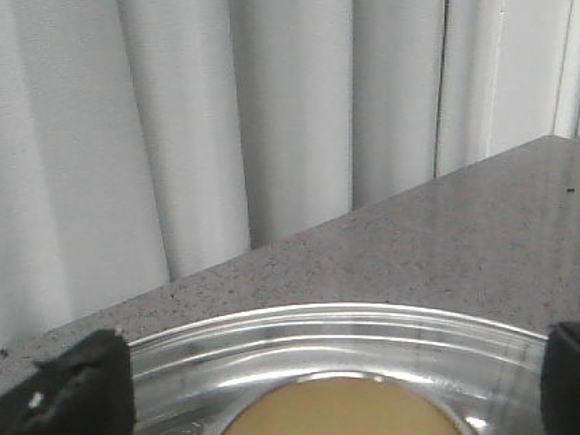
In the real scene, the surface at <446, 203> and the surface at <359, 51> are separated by sixteen centimetres, point to point.
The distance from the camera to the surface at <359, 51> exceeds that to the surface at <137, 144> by fourteen centimetres.
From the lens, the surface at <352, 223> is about fifty-eight centimetres away.
